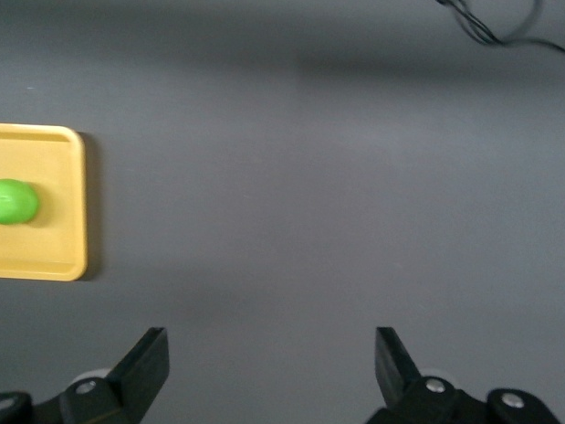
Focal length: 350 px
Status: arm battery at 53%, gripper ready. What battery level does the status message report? The arm battery is at 53%.
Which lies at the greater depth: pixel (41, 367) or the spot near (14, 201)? pixel (41, 367)
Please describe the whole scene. A plain grey surface fills most of the view, with a yellow tray holding a smooth green object partly visible at the left edge. Two black gripper fingers reach in from the bottom, and a dark cable lies in the top right corner.
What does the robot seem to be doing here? Possibly picking or placing an object
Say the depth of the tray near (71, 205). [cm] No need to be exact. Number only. 63
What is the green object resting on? A yellow tray
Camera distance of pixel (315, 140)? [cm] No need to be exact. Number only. 60
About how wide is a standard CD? A standard CD is about 12 centimetres across.
